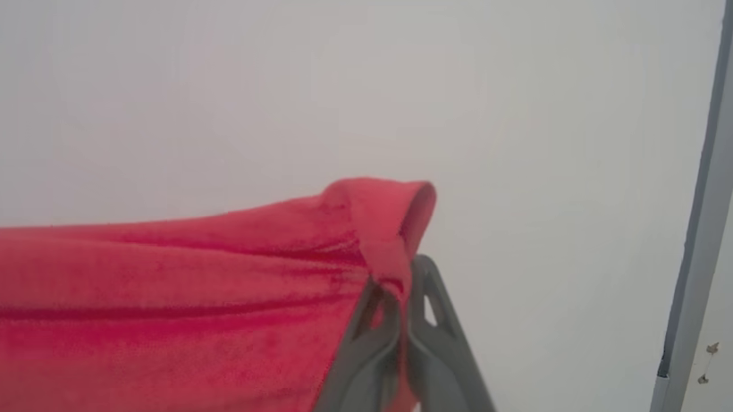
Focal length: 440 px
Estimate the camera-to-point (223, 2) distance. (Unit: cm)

It's 36.4 cm away.

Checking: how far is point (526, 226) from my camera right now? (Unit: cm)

Looks like 40.6 cm.

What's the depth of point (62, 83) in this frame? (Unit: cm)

Looks like 39.2 cm.

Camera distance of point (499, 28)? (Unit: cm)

The camera is 35.4 cm from point (499, 28).

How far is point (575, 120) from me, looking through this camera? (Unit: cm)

It's about 37.8 cm away.

